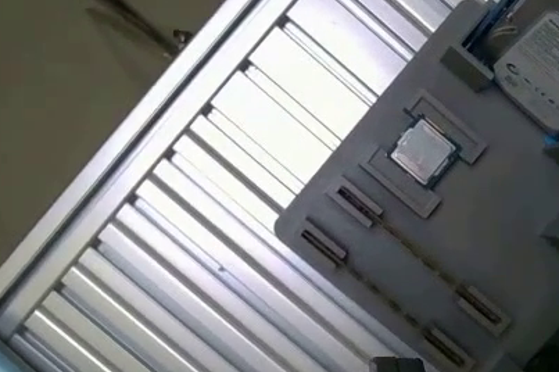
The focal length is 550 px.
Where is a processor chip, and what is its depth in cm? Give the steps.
Location: (422, 153)
Endpoints: (402, 134), (445, 170)
Apparent size = √((445 - 402)² + (170 - 134)²) = 56 px
Real size ≈ 3.6 cm
Distance from the camera = focal length · real size / apparent size = 550 · 3.6 / 56 = 35.4 cm
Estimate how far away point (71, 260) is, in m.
0.373
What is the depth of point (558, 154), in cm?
35.5
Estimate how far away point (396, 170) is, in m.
0.359
